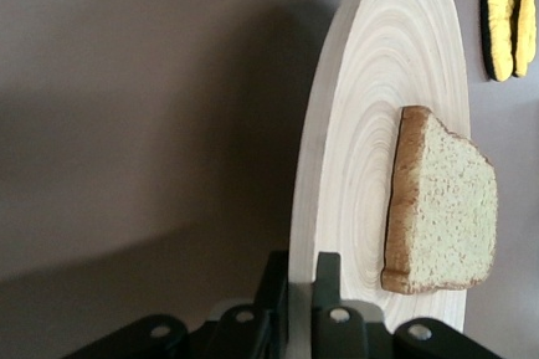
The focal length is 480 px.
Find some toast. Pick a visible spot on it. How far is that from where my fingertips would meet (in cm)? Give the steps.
Where the fingertips would meet: at (302, 299), depth: about 16.4 cm
Toast: at (447, 216), depth: about 31.6 cm
Ahead = object depth - fingertip depth = 31.6 - 16.4 = 15.2 cm
Right of the fingertips: about 8.6 cm
Down from the fingertips: about 0.3 cm
Total distance = sqrt(ahead^2 + right^2 + down^2) = sqrt(15.2^2 + 8.6^2 + 0.3^2) = 17.5 cm
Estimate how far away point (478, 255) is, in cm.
35.7
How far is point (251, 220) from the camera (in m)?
0.256
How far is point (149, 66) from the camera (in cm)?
20.7
